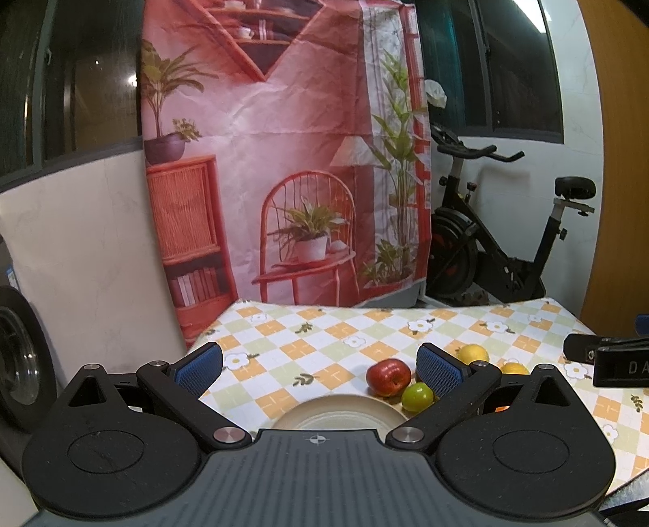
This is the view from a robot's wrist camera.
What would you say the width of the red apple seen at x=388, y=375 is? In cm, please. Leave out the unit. 6.7
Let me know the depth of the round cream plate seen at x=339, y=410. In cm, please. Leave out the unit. 41.6
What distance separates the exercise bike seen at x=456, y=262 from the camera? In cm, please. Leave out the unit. 150.5
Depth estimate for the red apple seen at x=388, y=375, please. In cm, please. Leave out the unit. 42.6
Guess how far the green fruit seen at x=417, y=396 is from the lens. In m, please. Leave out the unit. 0.394
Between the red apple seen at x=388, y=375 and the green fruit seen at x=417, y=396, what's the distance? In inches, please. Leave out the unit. 2.2
